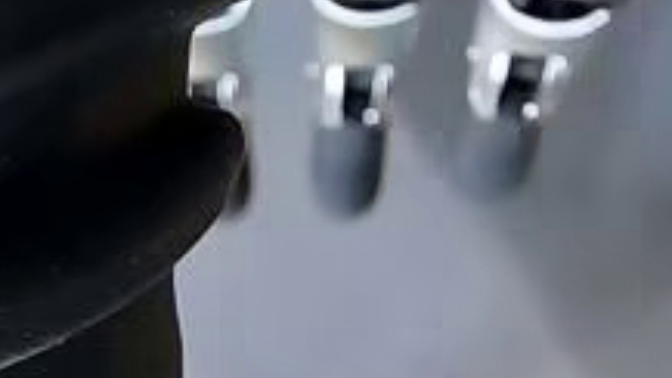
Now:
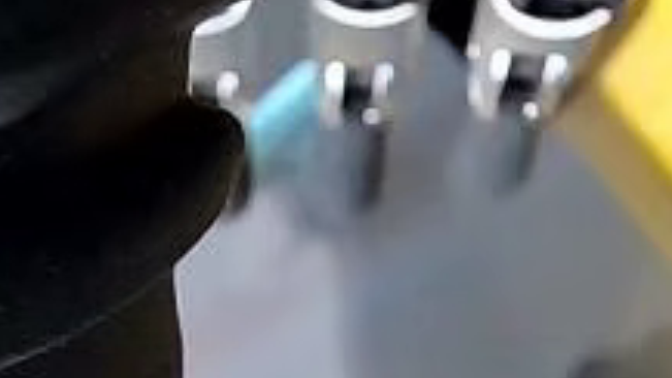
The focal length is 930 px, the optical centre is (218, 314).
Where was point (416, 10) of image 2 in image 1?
on the gripper
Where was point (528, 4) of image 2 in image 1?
on the gripper
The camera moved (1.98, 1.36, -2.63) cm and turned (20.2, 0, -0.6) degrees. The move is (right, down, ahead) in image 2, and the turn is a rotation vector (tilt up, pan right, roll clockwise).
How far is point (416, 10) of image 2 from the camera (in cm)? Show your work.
Same point in image 1: it moves with the camera, so can't triangulate
Depth by eye ≈ 14.4 cm
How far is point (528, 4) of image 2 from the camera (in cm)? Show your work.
Same point in image 1: it moves with the camera, so can't triangulate
Depth by eye ≈ 13.1 cm
